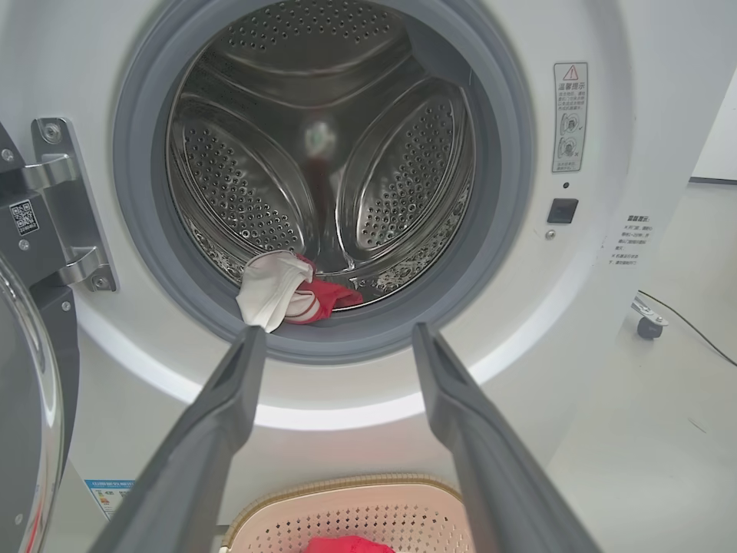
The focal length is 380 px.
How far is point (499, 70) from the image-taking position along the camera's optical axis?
23.5 cm

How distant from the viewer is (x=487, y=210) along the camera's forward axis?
29.6 cm

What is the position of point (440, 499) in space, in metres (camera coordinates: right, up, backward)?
(0.077, -0.242, -0.421)

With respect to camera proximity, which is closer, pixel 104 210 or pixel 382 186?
pixel 104 210

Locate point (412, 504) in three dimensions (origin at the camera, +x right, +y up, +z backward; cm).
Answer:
(4.7, -24.6, -41.8)

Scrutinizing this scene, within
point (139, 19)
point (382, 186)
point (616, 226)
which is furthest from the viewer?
point (382, 186)

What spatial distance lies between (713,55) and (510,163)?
0.458 ft

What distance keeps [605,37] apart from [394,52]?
0.901 ft

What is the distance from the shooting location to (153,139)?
0.803 feet

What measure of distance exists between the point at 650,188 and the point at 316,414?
31.9cm

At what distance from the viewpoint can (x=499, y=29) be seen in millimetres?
223

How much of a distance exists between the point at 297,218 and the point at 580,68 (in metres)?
0.41

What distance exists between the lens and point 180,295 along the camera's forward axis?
297mm

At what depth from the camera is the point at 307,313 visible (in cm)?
35.7

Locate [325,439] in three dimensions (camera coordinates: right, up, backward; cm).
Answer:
(-3.9, -14.8, -34.3)

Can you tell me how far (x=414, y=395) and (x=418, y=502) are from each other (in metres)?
0.15

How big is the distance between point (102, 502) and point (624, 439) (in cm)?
90.5

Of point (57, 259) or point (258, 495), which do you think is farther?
point (258, 495)

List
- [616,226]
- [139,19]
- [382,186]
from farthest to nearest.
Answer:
[382,186] > [616,226] > [139,19]

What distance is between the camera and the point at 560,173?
28.8 centimetres

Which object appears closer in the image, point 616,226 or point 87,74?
point 87,74

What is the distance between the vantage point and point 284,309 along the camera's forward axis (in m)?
0.35

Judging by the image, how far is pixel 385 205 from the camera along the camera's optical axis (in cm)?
58.6
